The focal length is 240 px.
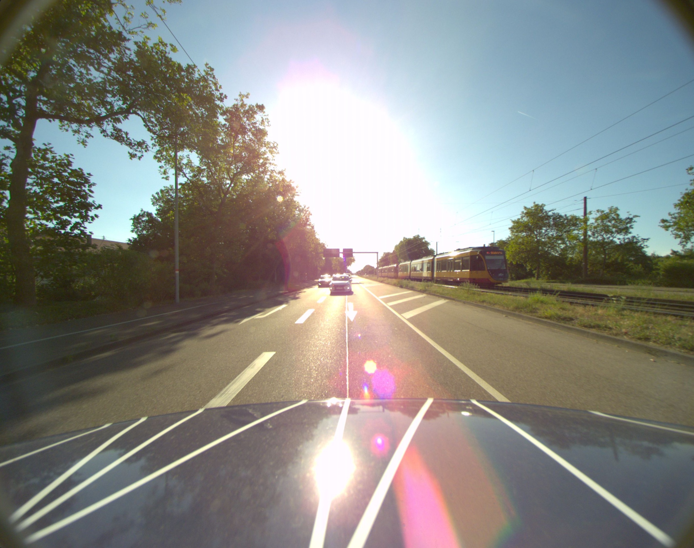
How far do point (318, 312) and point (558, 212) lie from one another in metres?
47.5

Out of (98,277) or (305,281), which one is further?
(305,281)

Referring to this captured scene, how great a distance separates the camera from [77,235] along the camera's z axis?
822cm

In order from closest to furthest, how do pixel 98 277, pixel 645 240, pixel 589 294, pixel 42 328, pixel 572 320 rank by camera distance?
pixel 572 320 → pixel 42 328 → pixel 98 277 → pixel 589 294 → pixel 645 240

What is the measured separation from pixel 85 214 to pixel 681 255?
6571cm

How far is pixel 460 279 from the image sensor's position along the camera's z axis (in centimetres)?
2404

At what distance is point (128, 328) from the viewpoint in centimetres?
733

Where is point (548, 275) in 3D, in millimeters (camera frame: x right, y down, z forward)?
(33416, -204, 40617)

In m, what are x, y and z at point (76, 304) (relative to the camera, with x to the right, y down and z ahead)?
(-10.89, 1.11, 9.76)

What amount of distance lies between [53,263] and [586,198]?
1935 inches

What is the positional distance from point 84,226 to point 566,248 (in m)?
54.3

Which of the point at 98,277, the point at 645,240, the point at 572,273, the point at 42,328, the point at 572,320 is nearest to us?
the point at 572,320

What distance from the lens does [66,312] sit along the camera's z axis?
790cm

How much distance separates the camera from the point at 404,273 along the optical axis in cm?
4930

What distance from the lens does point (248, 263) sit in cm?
2850

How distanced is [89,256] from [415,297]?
15.5 meters

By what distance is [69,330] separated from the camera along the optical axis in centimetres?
707

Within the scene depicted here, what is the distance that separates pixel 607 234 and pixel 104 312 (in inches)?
1732

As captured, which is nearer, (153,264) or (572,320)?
(572,320)

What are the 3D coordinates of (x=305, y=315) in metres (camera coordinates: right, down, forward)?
(-1.77, 1.59, 10.08)

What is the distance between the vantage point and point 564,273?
3810cm

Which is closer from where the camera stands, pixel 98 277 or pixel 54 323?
pixel 54 323

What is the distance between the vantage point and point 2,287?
6.91 m
